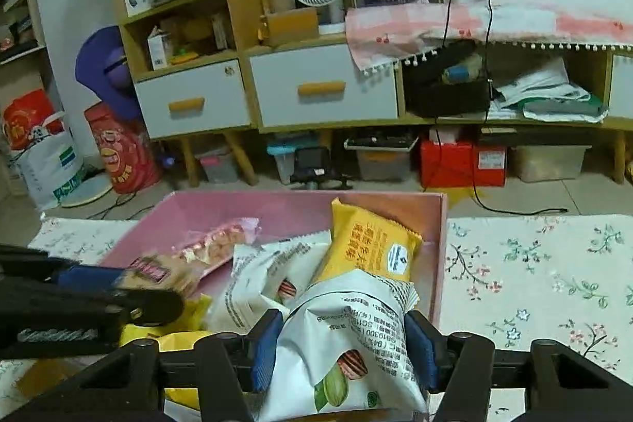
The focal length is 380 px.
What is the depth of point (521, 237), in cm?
28.7
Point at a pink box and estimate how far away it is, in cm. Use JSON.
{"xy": [285, 213], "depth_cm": 31.0}
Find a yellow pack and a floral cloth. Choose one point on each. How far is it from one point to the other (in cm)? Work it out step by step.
Yellow pack: pixel (371, 243), depth: about 23.0 cm
Floral cloth: pixel (620, 289), depth: about 22.2 cm
Difference in the image plane: about 18.6 cm
Depth difference = 23.0 - 22.2 = 0.8 cm
Straight-line distance = sqrt(difference in the image plane^2 + depth difference^2) = sqrt(18.6^2 + 0.8^2) = 18.6 cm
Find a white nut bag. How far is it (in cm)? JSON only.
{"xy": [339, 348], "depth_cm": 11.8}
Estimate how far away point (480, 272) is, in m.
0.261
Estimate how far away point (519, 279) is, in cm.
24.9
